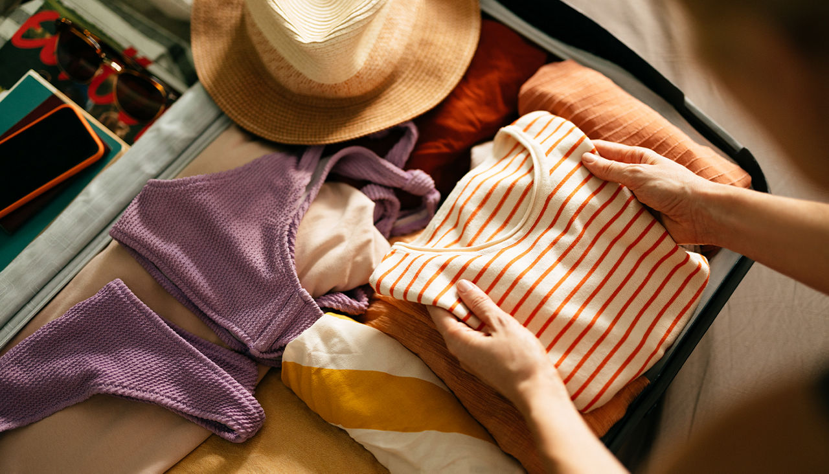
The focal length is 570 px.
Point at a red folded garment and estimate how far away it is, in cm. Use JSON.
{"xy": [475, 104], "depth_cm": 60.7}
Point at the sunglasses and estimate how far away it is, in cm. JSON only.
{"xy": [125, 68], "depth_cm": 60.6}
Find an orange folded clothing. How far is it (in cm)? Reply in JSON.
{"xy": [619, 118], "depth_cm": 53.9}
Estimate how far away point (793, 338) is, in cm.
55.9
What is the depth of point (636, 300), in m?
0.455
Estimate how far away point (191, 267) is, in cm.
51.0
